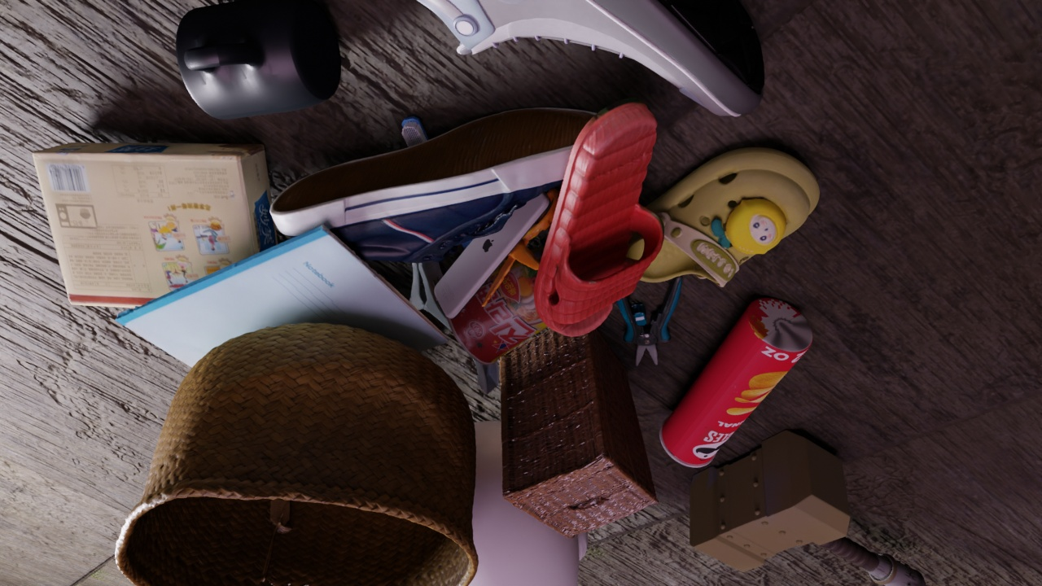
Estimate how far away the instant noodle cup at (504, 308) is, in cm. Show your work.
Edge pixels: (452, 325), (536, 271)
Physical size parallel to the image plane ≈ 9.7 cm
Size in the image = √((536 - 452)² + (325 - 271)²) = 100 px
Focal length ≈ 750 px
Distance from the camera = focal length × physical size / size in the image = 750 × 9.7 / 100 = 72.7 cm
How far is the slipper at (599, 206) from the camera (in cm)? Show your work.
Edge pixels: (638, 103), (575, 337)
Physical size parallel to the image plane ≈ 19.5 cm
Size in the image = √((638 - 575)² + (337 - 103)²) = 242 px
Distance from the camera = focal length × physical size / size in the image = 750 × 19.5 / 242 = 60.4 cm
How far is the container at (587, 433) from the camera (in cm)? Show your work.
Edge pixels: (578, 336), (578, 535)
Physical size parallel to the image plane ≈ 20.5 cm
Size in the image = 535 - 336 = 199 px
Distance from the camera = focal length × physical size / size in the image = 750 × 20.5 / 199 = 77.3 cm
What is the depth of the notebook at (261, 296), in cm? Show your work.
Edge pixels: (116, 321), (407, 300)
Physical size parallel to the image plane ≈ 27.2 cm
Size in the image = √((407 - 116)² + (321 - 300)²) = 292 px
Distance from the camera = focal length × physical size / size in the image = 750 × 27.2 / 292 = 69.9 cm
